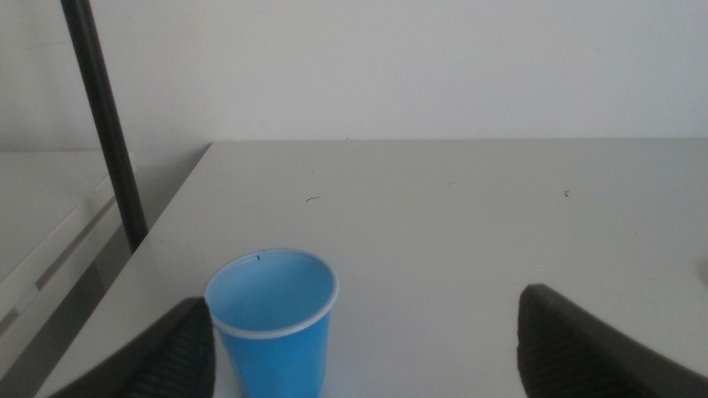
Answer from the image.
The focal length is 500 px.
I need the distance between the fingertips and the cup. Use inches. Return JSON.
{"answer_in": 7.6}
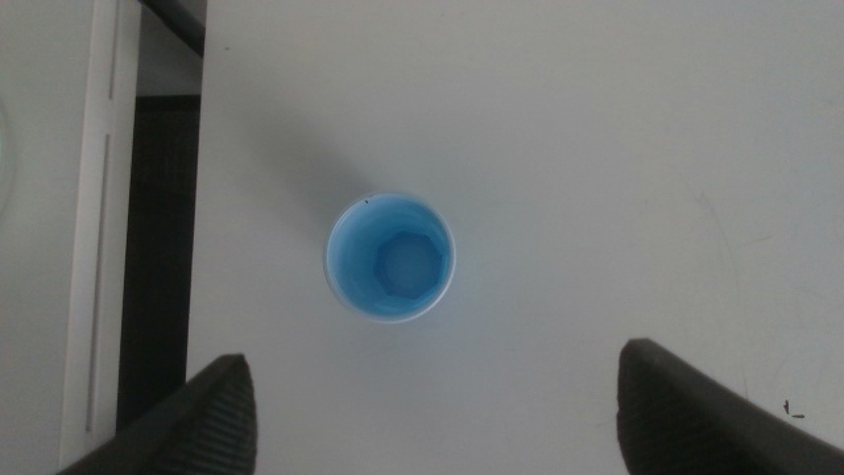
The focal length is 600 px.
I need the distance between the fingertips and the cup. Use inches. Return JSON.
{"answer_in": 10.8}
